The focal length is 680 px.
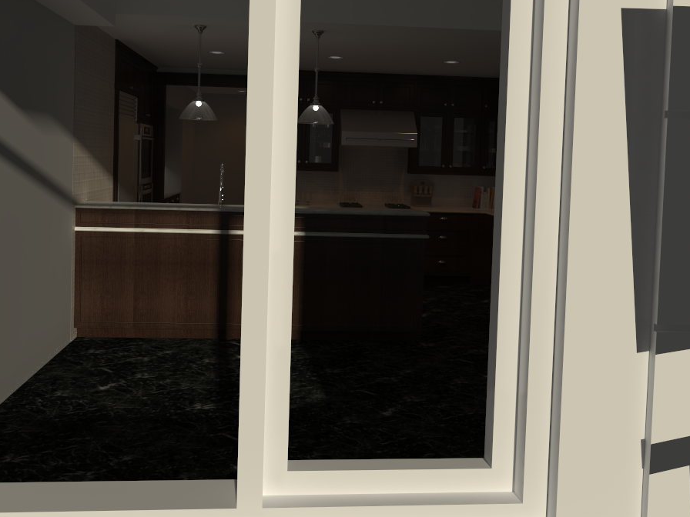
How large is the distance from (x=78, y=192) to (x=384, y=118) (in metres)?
4.12

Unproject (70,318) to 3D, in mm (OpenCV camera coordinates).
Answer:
(-2164, 467, 5396)

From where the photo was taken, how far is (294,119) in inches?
66.9

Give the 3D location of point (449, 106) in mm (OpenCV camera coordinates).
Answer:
(1324, -1923, 8490)

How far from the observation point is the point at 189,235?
546 cm

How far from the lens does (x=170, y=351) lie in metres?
5.30

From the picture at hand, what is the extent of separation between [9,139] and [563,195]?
3.45 metres

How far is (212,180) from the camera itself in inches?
477

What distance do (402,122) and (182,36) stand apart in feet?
10.5

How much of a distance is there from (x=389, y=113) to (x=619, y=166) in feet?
22.6

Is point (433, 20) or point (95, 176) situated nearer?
point (433, 20)

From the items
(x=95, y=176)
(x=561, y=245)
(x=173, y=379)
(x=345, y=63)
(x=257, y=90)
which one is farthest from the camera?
(x=345, y=63)

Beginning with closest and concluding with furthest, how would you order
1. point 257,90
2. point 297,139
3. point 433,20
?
point 257,90 → point 433,20 → point 297,139

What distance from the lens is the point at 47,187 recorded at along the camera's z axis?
15.4 feet

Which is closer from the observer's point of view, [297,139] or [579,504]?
[579,504]

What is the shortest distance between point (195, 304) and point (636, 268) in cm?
430

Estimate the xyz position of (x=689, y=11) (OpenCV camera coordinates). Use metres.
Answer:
(0.85, -0.61, 1.63)

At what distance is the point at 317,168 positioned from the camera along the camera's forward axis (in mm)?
8458

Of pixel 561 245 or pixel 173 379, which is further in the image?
pixel 173 379

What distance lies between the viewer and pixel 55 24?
4.61 m

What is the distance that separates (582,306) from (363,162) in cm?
720

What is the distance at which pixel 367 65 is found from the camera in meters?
7.62

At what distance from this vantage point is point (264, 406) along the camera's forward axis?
5.70ft
